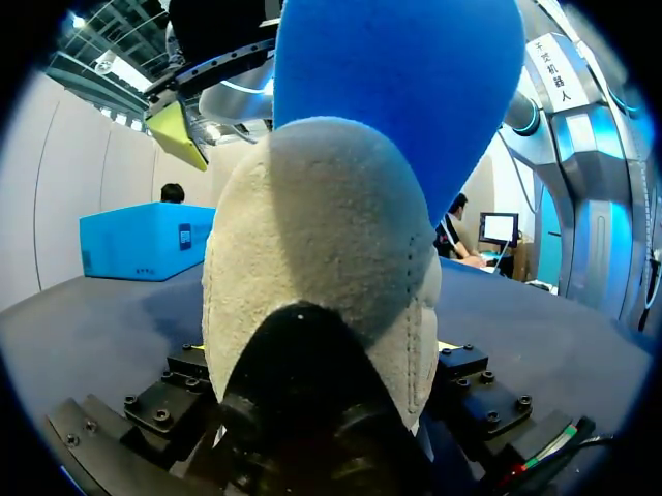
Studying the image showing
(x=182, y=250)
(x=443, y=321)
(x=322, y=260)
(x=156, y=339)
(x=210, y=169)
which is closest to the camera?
(x=322, y=260)

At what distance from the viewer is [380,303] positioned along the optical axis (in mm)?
55

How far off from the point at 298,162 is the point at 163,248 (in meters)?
0.390

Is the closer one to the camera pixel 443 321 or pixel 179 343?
pixel 179 343

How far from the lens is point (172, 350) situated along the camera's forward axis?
13.0cm

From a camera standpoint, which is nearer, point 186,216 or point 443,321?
point 443,321

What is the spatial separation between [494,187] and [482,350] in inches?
128.60

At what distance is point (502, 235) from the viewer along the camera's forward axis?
1.840 meters

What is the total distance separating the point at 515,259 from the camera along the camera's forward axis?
1.803 metres

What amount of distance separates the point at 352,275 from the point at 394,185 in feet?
0.088

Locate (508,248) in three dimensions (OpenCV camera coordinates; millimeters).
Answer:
(1934, -45, 1781)

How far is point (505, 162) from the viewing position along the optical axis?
210.7cm

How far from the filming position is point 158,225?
294 mm

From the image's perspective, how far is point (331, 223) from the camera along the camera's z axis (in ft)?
0.176

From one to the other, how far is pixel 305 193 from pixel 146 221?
0.388 m

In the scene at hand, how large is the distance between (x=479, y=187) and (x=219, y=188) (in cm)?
330.8

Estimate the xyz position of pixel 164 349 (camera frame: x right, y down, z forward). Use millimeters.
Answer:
(-135, 80, 129)

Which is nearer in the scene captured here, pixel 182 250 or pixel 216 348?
pixel 216 348

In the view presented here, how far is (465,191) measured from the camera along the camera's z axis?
2130 millimetres

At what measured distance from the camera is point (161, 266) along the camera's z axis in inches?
12.10

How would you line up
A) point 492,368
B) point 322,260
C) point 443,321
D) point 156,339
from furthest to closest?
point 443,321 > point 156,339 > point 492,368 > point 322,260

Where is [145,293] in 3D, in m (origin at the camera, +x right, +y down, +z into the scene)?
(-0.279, 0.063, 0.240)
